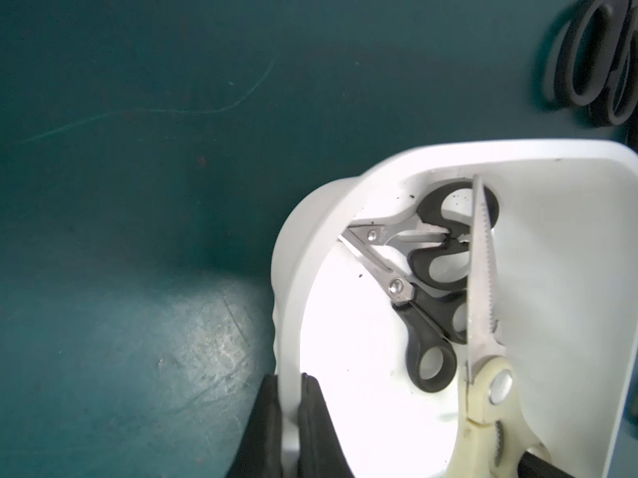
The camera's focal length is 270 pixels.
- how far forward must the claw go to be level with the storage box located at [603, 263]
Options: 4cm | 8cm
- 4cm
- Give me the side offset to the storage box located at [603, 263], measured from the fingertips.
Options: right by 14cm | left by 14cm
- right by 14cm
